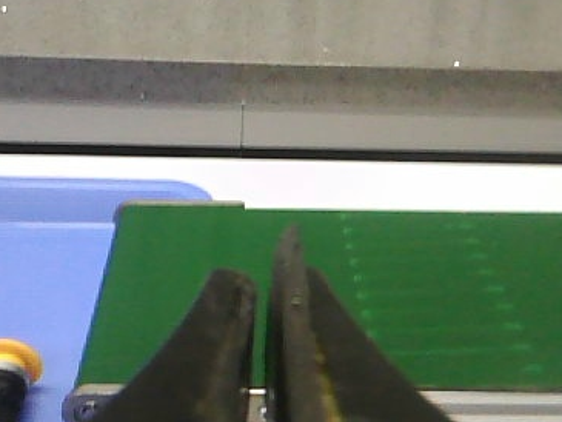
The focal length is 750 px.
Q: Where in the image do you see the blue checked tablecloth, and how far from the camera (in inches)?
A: not visible
